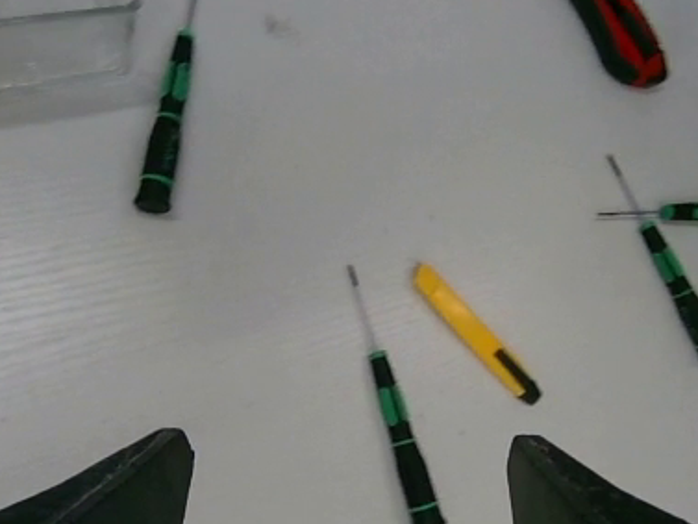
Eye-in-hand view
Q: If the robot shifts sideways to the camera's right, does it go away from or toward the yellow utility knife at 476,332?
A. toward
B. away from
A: A
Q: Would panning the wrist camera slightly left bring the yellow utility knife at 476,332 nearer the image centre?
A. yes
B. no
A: B
